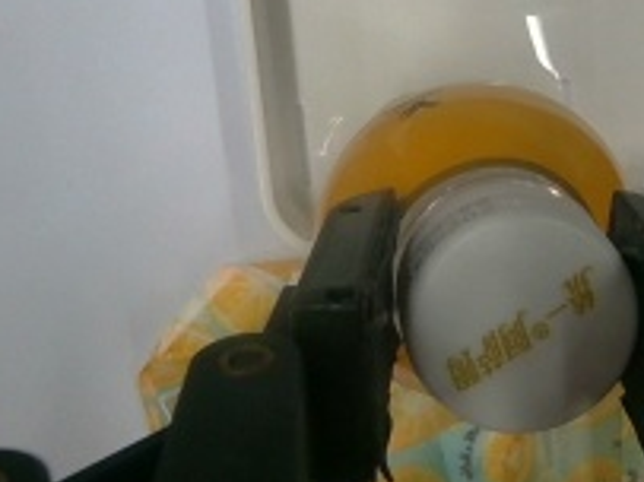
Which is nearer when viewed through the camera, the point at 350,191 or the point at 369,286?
the point at 369,286

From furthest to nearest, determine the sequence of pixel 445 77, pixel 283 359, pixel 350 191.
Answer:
pixel 445 77, pixel 350 191, pixel 283 359

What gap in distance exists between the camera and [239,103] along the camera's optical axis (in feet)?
0.982

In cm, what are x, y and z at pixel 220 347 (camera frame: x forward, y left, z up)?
(7.8, 1.1, -1.2)

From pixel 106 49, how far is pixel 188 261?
3.71 inches

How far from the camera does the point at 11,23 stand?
0.294 metres

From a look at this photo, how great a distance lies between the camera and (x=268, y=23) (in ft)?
0.944

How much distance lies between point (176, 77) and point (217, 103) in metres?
0.019

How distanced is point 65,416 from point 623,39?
0.301 meters

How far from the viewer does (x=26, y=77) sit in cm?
29.8

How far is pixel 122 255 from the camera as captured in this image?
1.028 ft

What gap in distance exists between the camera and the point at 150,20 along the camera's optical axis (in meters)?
0.293

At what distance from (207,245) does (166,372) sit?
5.8cm

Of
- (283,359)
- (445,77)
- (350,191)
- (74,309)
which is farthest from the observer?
(74,309)

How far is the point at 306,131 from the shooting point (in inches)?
11.74

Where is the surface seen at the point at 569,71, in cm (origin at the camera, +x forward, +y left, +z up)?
(29.1, -11.0, 7.5)

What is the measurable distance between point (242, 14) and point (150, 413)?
17.7cm

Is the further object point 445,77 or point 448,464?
point 448,464

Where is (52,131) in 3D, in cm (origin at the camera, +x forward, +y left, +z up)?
(30.3, 10.9, 4.5)

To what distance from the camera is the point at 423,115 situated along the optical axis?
0.416ft

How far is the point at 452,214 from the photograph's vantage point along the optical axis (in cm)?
9.1

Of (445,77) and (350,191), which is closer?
(350,191)
